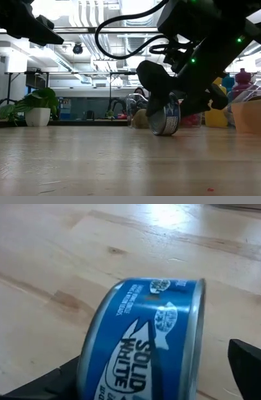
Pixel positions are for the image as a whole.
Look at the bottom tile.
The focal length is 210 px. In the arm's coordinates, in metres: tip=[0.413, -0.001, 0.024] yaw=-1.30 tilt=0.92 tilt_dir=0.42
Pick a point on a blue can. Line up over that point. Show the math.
Blue can: at (143, 356)
Spot straight below the gripper: (175, 351)
Gap right in the image ≈ -0.005 m
Gap up in the image ≈ -0.021 m
Image right, in the arm's axes = (cos(yaw), sin(yaw)) = (cos(-1.30), sin(-1.30)) = (0.267, -0.964)
Image up, in the arm's axes = (-sin(yaw), cos(yaw)) = (0.964, 0.267)
Move = gap right × image right + gap up × image up = -0.005 × (0.267, -0.964) + (-0.021) × (0.964, 0.267) = (-0.022, -0.001) m
Target = tip + move = (0.413, -0.001) + (-0.022, -0.001) = (0.391, -0.002) m
Length of the move = √((-0.022)² + (-0.001)²) = 0.022 m
Lined up already (within 0.02 m)? 0.022 ≥ 0.02, so no
